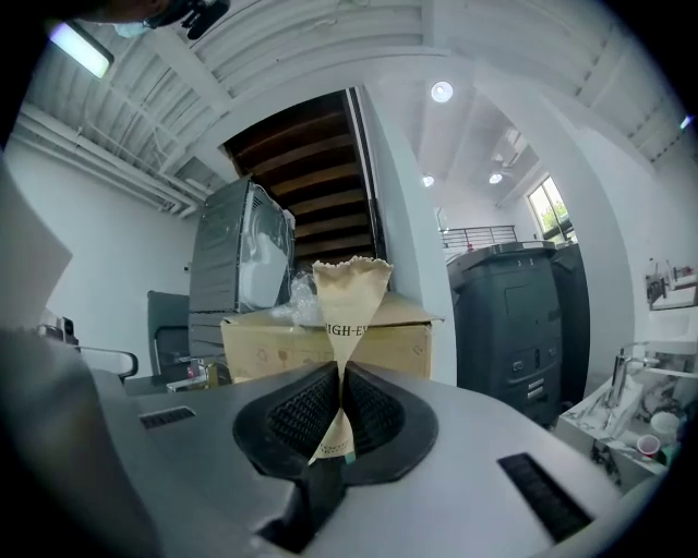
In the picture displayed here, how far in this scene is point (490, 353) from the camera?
1.630 feet

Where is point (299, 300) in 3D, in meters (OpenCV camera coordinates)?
(-0.145, 0.064, 0.475)

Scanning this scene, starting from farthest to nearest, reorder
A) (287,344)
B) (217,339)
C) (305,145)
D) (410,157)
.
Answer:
(305,145) > (217,339) > (410,157) > (287,344)

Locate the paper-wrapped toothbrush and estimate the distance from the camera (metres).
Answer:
(349,292), 0.095 metres

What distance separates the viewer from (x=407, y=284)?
2.279 feet

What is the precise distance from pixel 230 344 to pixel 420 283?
0.581 meters

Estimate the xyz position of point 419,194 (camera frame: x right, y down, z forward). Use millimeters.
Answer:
(264, -313, 545)

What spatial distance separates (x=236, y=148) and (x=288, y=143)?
574 millimetres

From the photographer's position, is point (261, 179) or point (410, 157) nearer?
point (410, 157)

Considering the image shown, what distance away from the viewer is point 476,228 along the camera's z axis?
4632 millimetres

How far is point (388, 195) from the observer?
0.905m

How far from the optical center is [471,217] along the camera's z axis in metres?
4.606

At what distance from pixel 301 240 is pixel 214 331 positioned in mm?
1519

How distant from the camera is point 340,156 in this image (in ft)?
4.353

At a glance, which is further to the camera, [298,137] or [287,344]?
[298,137]

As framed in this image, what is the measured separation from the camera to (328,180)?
144.9 cm

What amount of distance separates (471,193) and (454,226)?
49.76 inches

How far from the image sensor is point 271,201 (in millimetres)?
1012
